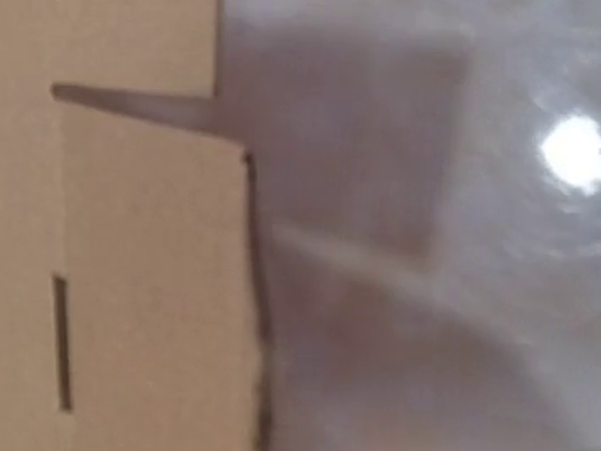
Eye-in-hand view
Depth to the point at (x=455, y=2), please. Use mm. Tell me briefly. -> In camera coordinates, the point at (x=455, y=2) has a depth of 206 mm.
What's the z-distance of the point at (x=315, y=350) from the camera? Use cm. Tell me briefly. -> The z-distance from the camera to the point at (x=315, y=350) is 21.3 cm.
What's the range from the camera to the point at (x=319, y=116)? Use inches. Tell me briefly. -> The range from the camera to the point at (x=319, y=116) is 8.6 in.
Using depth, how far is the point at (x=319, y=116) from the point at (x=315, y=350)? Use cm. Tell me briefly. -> Between the point at (x=319, y=116) and the point at (x=315, y=350), the distance is 5.9 cm.
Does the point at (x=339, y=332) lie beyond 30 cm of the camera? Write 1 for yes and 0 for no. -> 0
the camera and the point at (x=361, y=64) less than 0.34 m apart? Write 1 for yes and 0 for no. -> 1
